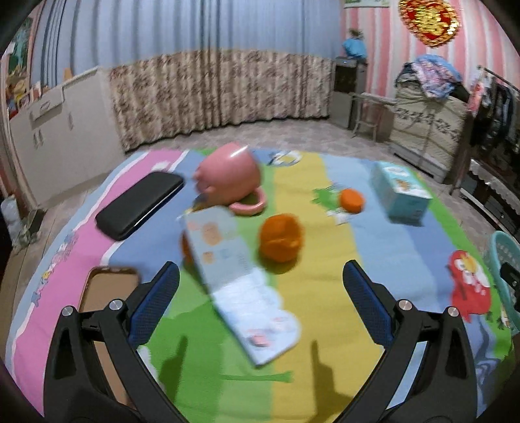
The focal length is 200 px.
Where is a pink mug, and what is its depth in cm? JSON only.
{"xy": [228, 175], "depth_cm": 24.0}
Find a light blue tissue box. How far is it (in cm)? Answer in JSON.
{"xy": [403, 197], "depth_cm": 23.1}
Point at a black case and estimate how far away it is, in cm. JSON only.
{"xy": [122, 218], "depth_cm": 22.6}
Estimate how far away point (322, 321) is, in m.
0.146
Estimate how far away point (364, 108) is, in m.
2.145
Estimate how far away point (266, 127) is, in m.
2.270
